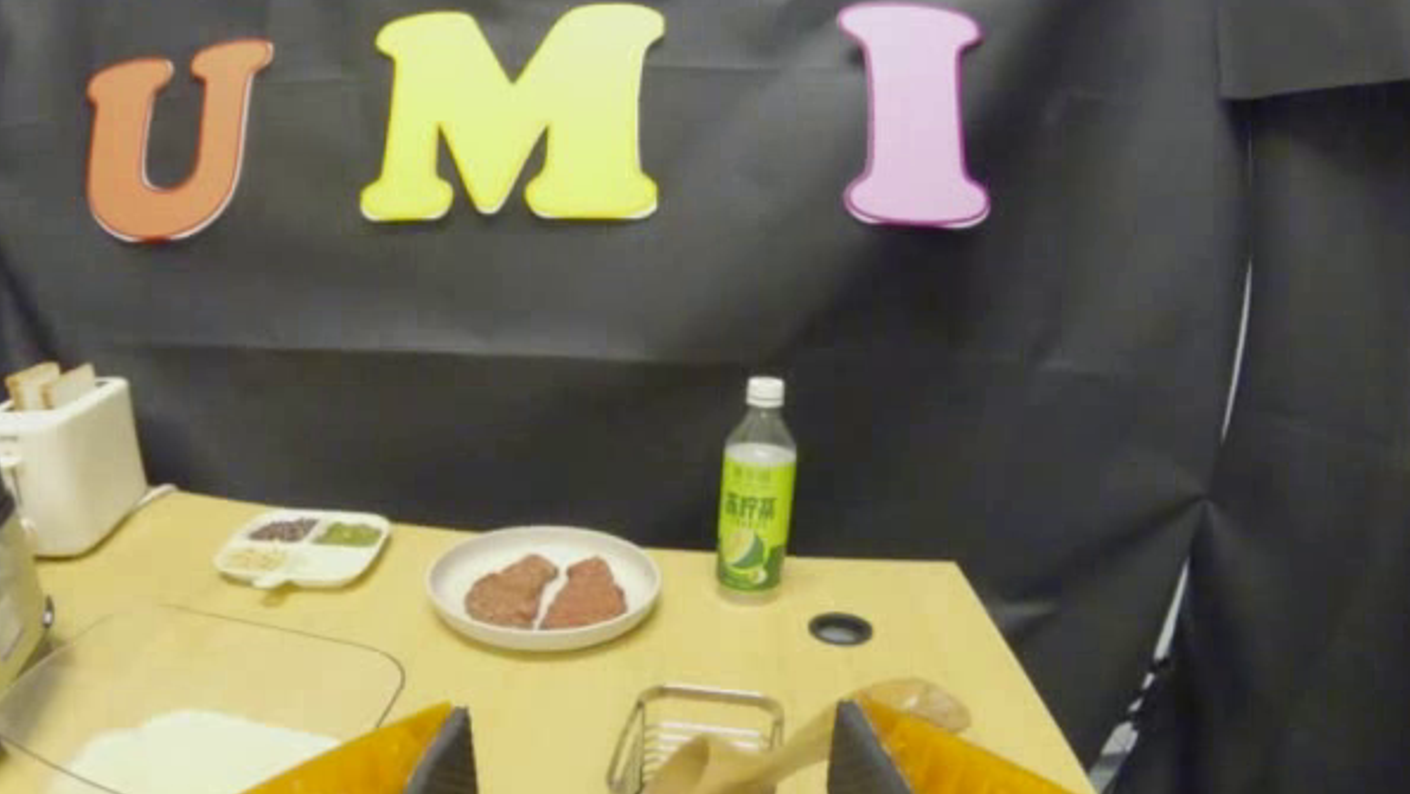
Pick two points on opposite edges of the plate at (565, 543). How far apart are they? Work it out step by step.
Real size ≈ 20.5 cm
Opposite edges: (427, 588), (659, 588)
Size in the image = 659 - 427 = 232 px
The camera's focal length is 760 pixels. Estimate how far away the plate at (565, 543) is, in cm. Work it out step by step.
Distance = focal length · real size / size in the image = 760 · 20.5 / 232 = 67.2 cm
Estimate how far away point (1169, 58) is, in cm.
67.4
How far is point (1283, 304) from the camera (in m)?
0.634
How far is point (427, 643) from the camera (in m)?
0.566
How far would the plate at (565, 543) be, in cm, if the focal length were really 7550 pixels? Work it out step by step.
Distance = focal length · real size / size in the image = 7550 · 20.5 / 232 = 667.1 cm
